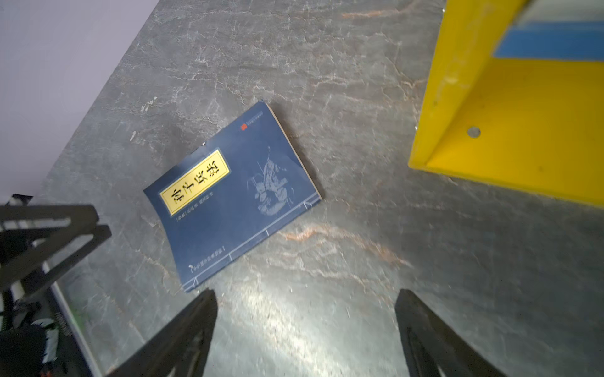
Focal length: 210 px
Estimate depth: pixel x=497, y=287. (Unit: millimetres) Roughly is fine. Leave out the unit. 161
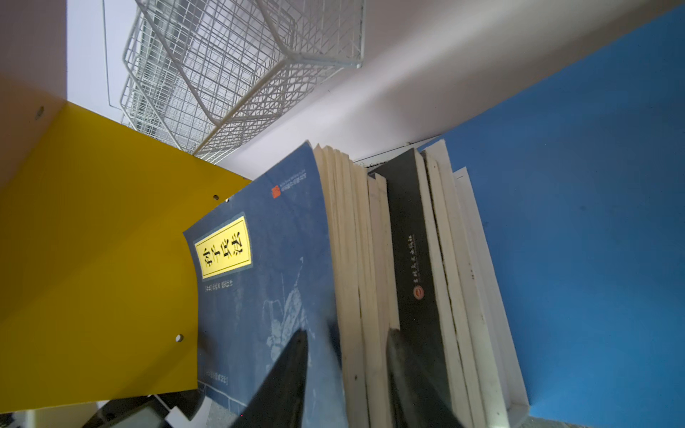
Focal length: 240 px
Estimate depth: pixel x=91, y=335. (Unit: millimetres) Roughly is fine. Leave out the unit. 171
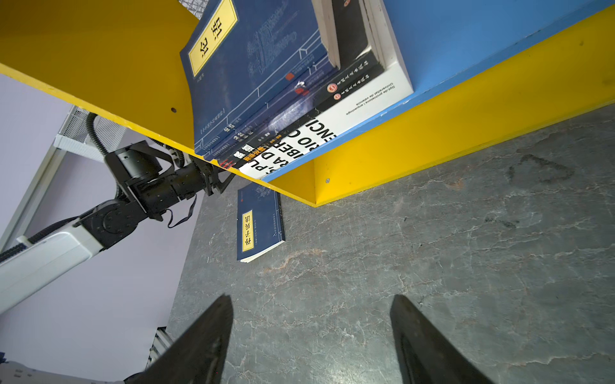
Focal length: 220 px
Estimate depth: pixel x=152, y=101. (Unit: millimetres) Roughly is fine. Leave out the unit. 230
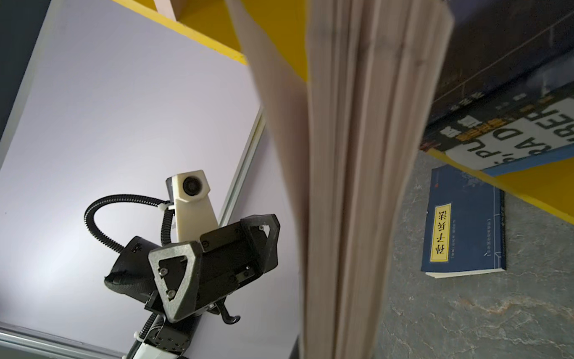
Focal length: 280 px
Estimate depth: pixel x=152, y=95. (Unit: millimetres) Roughly is fine. Leave out the unit. 815
